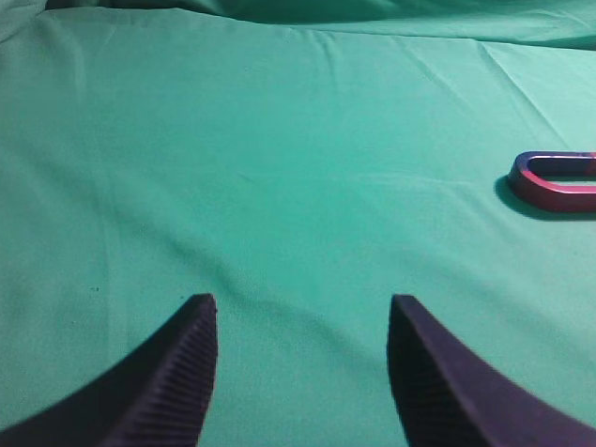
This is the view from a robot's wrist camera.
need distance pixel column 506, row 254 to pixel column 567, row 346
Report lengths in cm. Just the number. 6.6
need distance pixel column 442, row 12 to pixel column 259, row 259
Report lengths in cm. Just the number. 47.2
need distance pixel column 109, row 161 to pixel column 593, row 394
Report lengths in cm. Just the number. 32.2
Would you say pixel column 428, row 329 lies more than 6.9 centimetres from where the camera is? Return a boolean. true
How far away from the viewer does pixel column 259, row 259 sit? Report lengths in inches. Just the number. 10.7
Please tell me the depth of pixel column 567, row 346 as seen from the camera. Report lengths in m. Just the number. 0.243
